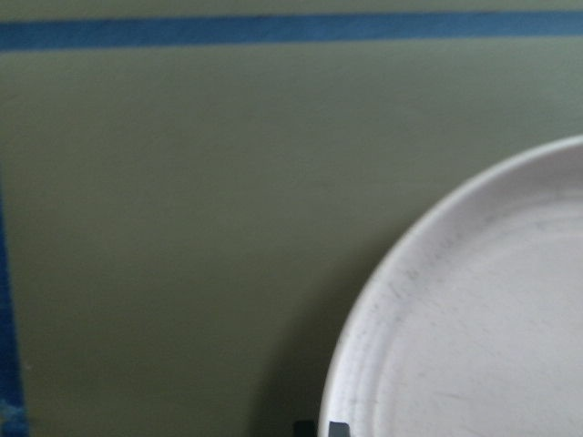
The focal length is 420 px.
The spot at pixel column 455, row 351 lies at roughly 159 mm from the camera.
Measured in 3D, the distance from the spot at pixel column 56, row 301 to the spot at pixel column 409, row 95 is 154 mm.
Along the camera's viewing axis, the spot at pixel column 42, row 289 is 155 mm out.
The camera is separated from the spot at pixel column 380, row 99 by 162 mm.
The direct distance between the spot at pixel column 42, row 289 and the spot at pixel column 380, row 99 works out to 144 mm.
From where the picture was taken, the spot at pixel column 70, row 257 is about 155 mm away.
